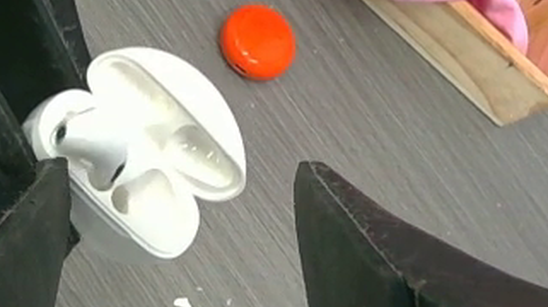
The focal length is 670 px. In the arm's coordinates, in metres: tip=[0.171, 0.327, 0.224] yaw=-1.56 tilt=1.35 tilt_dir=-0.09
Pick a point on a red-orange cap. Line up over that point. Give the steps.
Red-orange cap: at (258, 36)
Spot straight below the gripper: (158, 192)
Error right in the picture ~ 0.130 m
Error up in the picture ~ 0.168 m
Picture right, in the arm's axes = (cos(yaw), sin(yaw)) = (cos(-1.56), sin(-1.56)) = (0.011, -1.000)
Picture up, in the arm's axes = (-sin(yaw), cos(yaw)) = (1.000, 0.011)
Move = error right * picture right + error up * picture up = 0.130 * (0.011, -1.000) + 0.168 * (1.000, 0.011) = (0.169, -0.128) m
Goal = tip + move = (0.171, 0.327) + (0.169, -0.128) = (0.340, 0.199) m
Distance to move = sqrt(0.169**2 + (-0.128)**2) = 0.212 m
Lined up before moving (within 0.02 m)? 0.212 >= 0.02, so no
